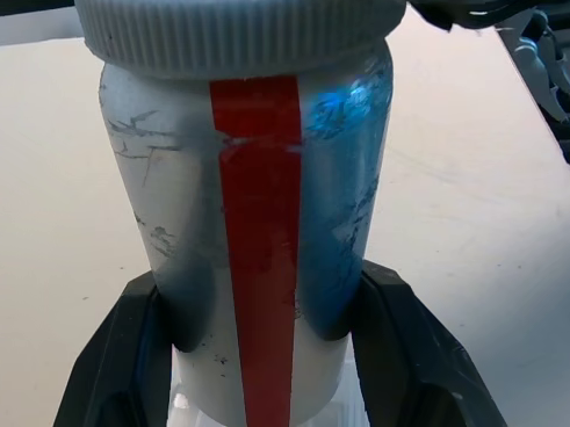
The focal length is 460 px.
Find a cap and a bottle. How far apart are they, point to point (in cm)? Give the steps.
Cap: pixel (210, 30), depth ~ 6.2 cm
Bottle: pixel (244, 91), depth ~ 6.7 cm
Gap in the image plane ~ 0.8 cm
Depth gap = 6.7 - 6.2 = 0.5 cm
Distance = sqrt(gap in the image plane**2 + depth gap**2) = sqrt(0.8**2 + 0.5**2) = 0.9 cm
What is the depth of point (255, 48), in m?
0.063
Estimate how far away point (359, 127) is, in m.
0.074
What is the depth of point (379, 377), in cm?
9.4
